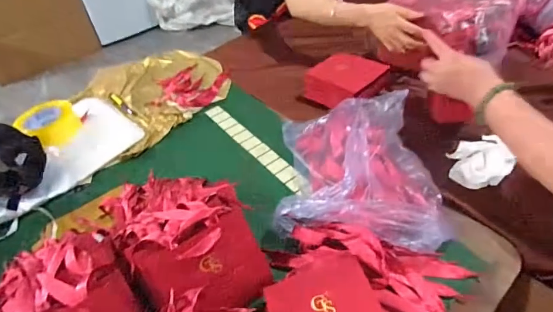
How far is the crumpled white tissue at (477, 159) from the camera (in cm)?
67.0
